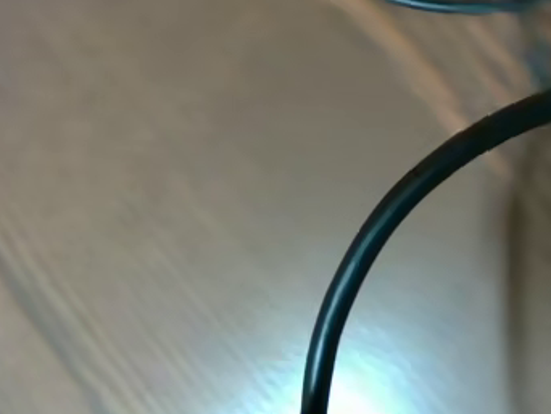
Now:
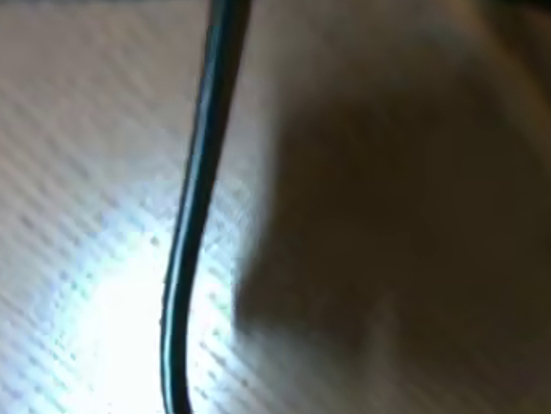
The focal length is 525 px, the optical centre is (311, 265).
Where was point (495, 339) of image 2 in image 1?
out of view
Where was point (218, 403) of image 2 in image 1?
out of view
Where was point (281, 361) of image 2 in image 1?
out of view
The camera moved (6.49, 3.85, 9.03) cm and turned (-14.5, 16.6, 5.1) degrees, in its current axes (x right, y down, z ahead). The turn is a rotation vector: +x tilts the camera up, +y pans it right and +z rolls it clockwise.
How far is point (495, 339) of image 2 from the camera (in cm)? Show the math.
Match in image 1: out of view, so can't triangulate
Depth by eye ~ 12.1 cm
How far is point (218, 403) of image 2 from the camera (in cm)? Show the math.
Match in image 1: out of view, so can't triangulate
Depth by eye ~ 12.8 cm
